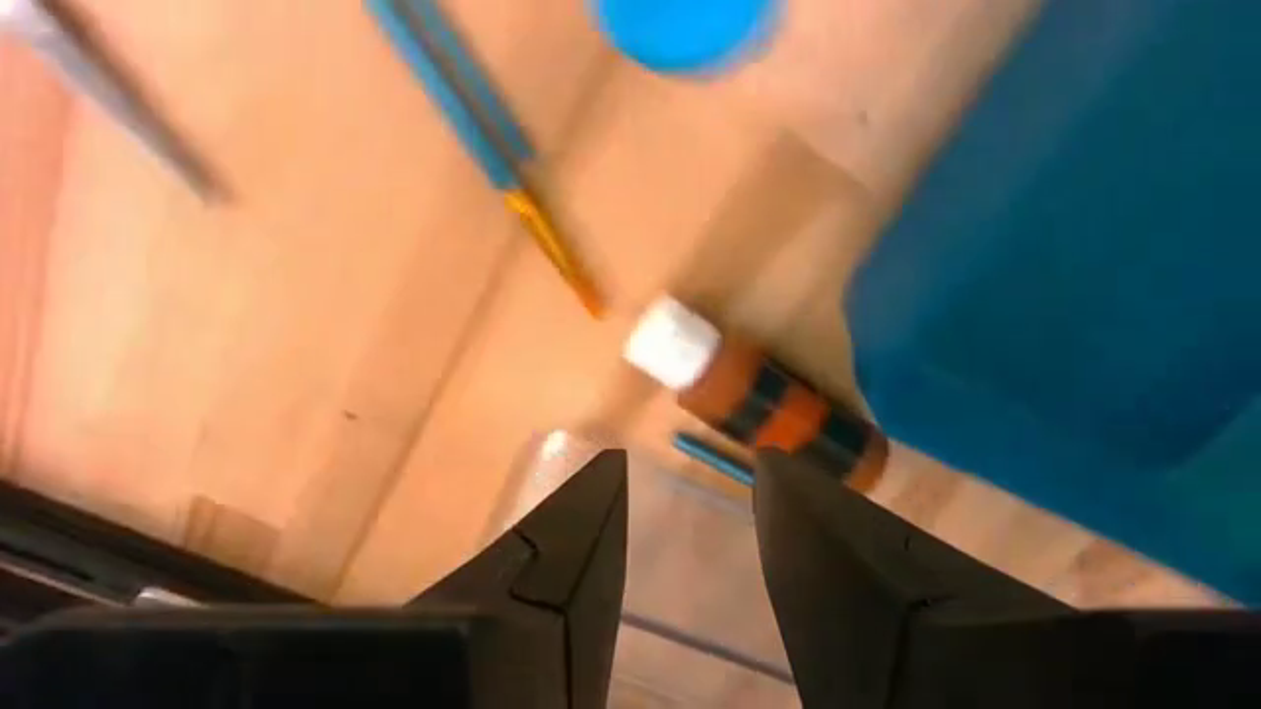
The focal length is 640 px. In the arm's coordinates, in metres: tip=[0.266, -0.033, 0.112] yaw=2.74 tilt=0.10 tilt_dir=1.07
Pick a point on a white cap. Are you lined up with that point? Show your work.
White cap: pixel (672, 345)
Spot straight below the gripper: (669, 258)
Gap right in the image: about 0.000 m
Gap up in the image: about -0.023 m
Image right, in the arm's axes = (cos(yaw), sin(yaw)) = (cos(2.74), sin(2.74)) = (-0.920, 0.391)
Image up, in the arm's axes = (-sin(yaw), cos(yaw)) = (-0.391, -0.920)
Move = gap right * image right + gap up * image up = 0.000 * (-0.920, 0.391) + (-0.023) * (-0.391, -0.920) = (0.009, 0.021) m
Goal = tip + move = (0.266, -0.033) + (0.009, 0.021) = (0.275, -0.012) m
Length of the move = sqrt(0.009^2 + 0.021^2) = 0.023 m
Lined up (within 0.02 m)? 0.023 >= 0.02, so no
